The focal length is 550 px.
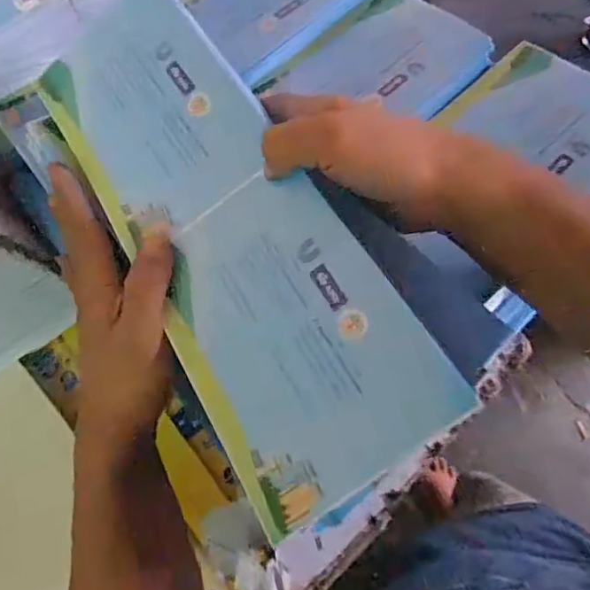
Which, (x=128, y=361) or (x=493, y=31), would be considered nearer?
(x=128, y=361)

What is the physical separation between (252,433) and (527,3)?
2.834ft

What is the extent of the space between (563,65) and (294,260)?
0.258 metres

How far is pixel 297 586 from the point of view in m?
0.516

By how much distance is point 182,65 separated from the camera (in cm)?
30.4

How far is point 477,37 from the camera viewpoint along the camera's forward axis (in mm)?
385

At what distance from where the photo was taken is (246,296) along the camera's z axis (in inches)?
11.21

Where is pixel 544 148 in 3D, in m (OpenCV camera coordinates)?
(0.165, -0.100, 0.371)

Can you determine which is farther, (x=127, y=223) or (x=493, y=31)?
(x=493, y=31)

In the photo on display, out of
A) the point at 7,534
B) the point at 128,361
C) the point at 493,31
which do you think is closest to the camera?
the point at 128,361

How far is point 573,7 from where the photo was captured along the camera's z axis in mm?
814

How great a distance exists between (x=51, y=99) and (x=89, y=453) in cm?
21.6

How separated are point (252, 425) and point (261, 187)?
4.65 inches

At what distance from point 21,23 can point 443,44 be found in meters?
0.302

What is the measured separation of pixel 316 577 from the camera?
1.706 feet

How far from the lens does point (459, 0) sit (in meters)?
0.886

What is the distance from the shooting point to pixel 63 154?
33.6 centimetres

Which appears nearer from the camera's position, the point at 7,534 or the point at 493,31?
the point at 7,534

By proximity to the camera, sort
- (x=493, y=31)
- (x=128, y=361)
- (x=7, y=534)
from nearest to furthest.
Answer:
1. (x=128, y=361)
2. (x=7, y=534)
3. (x=493, y=31)

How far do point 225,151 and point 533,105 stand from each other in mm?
225

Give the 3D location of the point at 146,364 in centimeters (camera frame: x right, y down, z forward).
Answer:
(-7.8, 3.4, 29.3)

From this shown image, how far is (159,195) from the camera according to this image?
31.0 centimetres

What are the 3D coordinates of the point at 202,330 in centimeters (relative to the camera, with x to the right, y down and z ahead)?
(-4.8, 1.6, 28.8)
